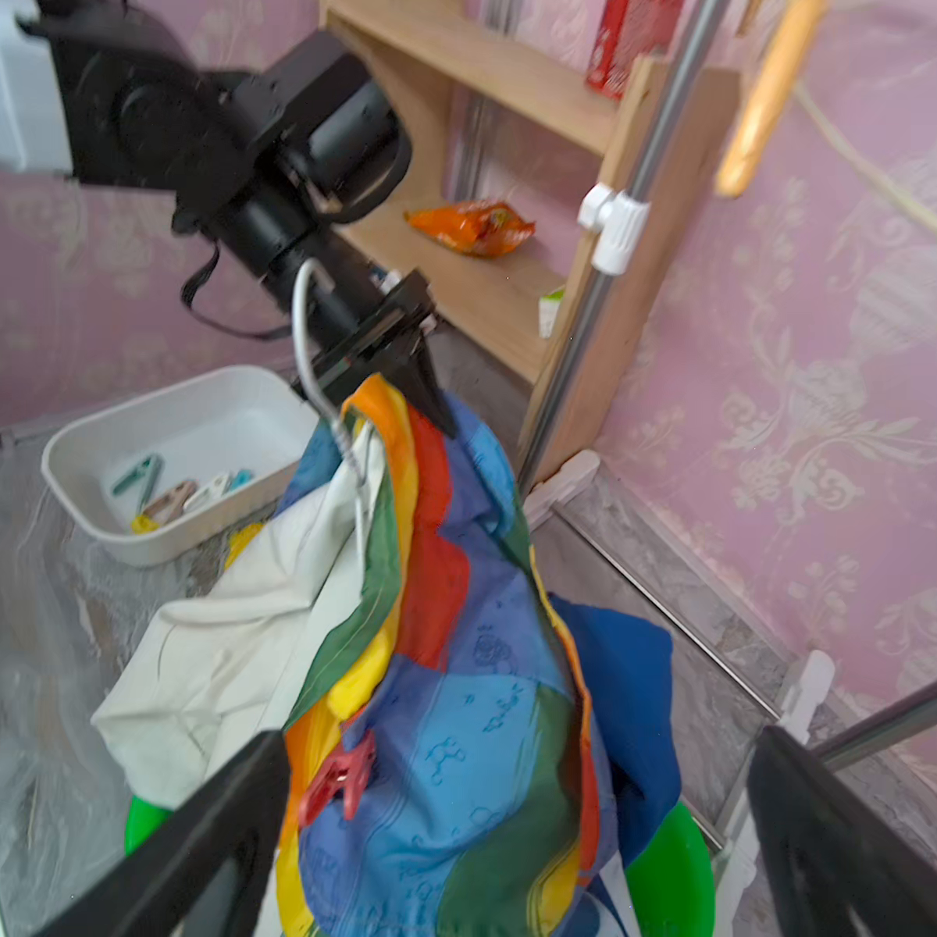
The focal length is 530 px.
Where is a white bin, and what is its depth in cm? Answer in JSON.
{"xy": [227, 421], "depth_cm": 66.6}
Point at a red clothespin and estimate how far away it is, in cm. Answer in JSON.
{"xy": [347, 766], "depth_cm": 24.6}
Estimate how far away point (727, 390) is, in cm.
65.4
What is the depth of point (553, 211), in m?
0.763
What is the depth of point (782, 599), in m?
0.690
